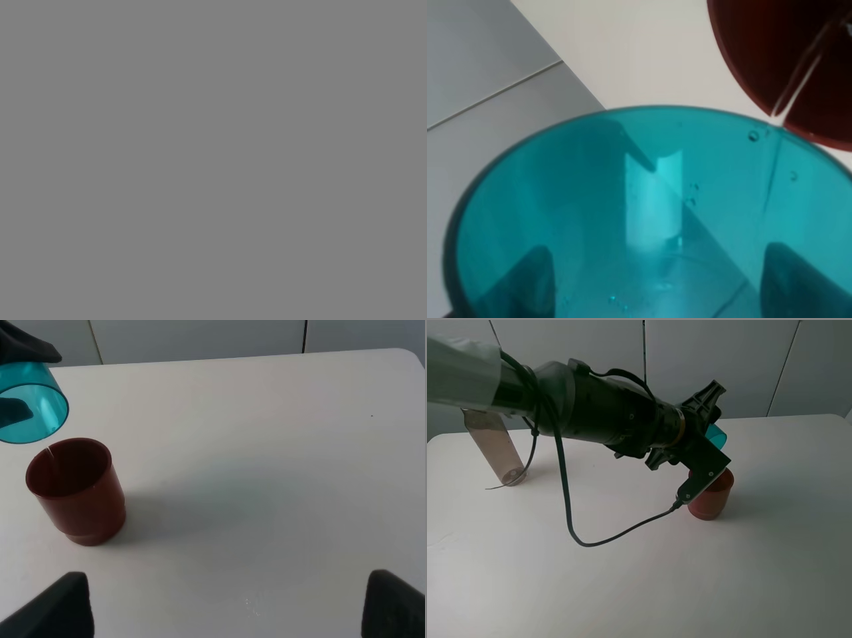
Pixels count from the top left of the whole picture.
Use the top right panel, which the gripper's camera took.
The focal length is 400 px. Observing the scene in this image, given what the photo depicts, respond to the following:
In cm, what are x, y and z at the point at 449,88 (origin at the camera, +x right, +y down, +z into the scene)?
(-24.3, -8.8, 52.4)

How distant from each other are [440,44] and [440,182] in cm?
18.6

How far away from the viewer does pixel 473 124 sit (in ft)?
1.72

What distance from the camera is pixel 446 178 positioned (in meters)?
0.49

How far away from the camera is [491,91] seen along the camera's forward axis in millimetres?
542

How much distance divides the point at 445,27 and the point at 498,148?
7.14 inches

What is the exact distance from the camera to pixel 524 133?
53.9cm

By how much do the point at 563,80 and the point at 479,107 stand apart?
4.61 inches

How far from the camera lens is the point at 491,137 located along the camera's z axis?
1.724 ft

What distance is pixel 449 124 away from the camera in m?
0.51

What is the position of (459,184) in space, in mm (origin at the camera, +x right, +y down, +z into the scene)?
(-218, 33, 497)

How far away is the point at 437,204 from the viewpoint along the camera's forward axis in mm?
482

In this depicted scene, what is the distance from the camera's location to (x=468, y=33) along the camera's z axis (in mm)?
552

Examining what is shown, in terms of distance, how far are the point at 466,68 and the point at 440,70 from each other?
32mm
